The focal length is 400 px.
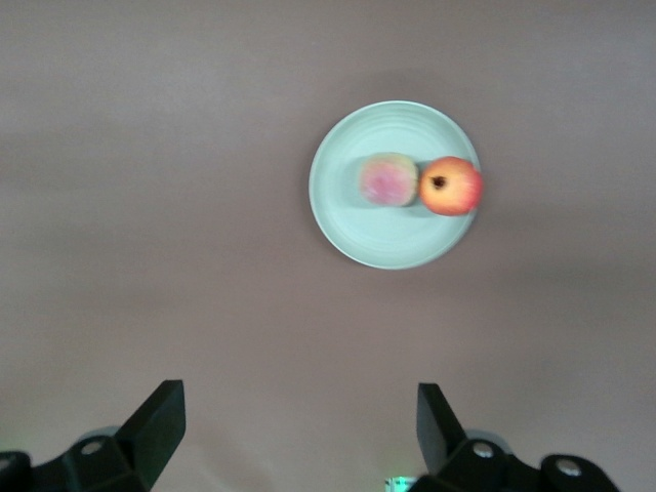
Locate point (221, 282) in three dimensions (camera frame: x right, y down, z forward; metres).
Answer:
(-0.169, 0.054, 0.616)

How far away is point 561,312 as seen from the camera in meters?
0.584

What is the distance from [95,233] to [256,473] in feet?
1.618

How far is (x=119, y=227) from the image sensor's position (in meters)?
0.603

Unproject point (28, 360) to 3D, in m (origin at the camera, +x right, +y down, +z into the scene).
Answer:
(-0.525, 0.196, 0.681)

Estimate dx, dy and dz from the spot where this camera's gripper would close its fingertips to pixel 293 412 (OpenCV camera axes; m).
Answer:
(-0.051, 0.218, 0.502)

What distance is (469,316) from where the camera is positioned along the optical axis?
0.597 m

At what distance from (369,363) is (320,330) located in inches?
3.75

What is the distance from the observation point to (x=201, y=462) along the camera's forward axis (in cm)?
70.9

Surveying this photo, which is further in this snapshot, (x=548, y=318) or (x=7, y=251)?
(x=7, y=251)

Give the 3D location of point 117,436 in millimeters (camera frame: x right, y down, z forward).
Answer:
(-62, 55, 114)

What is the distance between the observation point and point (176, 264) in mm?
613

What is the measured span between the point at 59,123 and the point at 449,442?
667mm

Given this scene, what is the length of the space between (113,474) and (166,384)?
0.151 ft

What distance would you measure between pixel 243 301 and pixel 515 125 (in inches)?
18.30

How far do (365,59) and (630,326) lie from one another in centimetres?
54.3

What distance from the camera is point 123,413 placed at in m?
0.695

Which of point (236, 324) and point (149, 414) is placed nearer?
point (149, 414)

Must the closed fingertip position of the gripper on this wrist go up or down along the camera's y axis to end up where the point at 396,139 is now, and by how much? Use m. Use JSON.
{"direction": "up", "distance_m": 0.204}

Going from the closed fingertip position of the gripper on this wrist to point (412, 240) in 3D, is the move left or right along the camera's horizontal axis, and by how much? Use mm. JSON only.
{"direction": "right", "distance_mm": 127}

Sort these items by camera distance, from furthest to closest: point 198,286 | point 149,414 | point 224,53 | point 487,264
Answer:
point 198,286, point 487,264, point 224,53, point 149,414

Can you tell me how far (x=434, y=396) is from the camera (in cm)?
13.4

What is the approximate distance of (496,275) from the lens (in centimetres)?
57.8

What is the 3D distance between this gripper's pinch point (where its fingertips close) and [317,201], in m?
0.406

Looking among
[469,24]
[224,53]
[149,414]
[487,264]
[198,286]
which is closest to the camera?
[149,414]

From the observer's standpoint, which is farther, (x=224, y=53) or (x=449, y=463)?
(x=224, y=53)

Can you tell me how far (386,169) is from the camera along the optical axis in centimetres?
49.3
